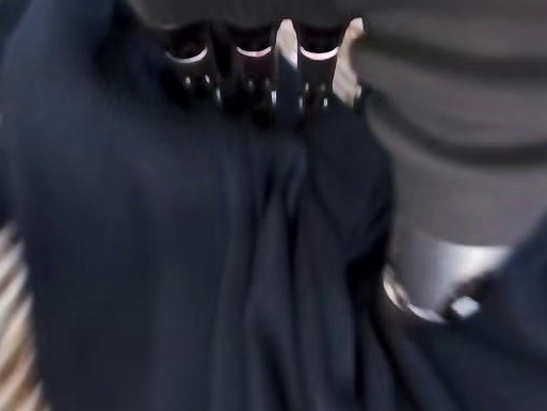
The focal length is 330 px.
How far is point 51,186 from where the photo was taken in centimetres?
12.3

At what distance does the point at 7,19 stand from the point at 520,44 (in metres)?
0.172

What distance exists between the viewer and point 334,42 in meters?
0.106

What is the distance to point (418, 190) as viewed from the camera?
0.080 meters

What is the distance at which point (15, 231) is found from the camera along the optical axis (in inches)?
4.99

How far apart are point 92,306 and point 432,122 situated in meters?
0.126

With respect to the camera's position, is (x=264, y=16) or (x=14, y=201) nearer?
(x=264, y=16)

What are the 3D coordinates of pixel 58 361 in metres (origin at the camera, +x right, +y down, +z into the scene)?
(-0.079, 0.057, 0.118)

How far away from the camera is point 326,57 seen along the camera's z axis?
4.38 inches

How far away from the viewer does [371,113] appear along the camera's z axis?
7.5cm

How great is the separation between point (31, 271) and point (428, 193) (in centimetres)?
14.0

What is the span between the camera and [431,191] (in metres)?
0.079

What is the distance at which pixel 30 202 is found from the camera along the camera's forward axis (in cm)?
12.4

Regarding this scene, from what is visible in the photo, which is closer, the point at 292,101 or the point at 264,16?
the point at 264,16

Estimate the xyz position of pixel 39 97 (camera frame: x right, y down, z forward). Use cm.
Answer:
(-8.5, -3.9, 12.2)

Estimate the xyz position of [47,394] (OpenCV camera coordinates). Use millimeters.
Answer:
(-83, 69, 118)

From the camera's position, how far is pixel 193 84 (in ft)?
0.381

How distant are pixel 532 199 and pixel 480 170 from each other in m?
0.015

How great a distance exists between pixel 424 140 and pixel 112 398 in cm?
12.6

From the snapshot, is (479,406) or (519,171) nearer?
(519,171)

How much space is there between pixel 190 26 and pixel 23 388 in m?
0.150
